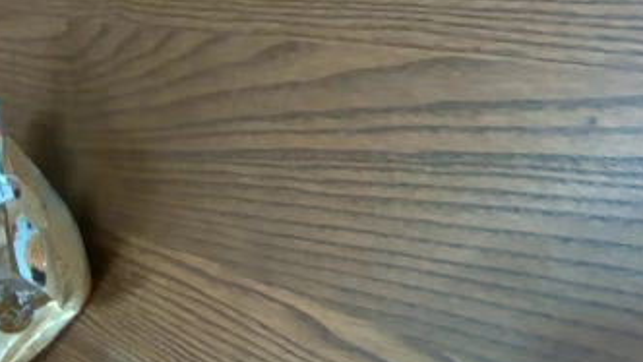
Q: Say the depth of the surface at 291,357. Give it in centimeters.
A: 29.6 cm.
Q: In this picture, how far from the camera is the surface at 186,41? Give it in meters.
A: 0.348 m.
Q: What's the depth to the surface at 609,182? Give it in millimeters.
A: 234 mm.
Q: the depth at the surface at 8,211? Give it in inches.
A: 12.9 in.
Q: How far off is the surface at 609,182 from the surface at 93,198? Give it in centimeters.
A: 28.3 cm.
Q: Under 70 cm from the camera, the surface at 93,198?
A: Yes.
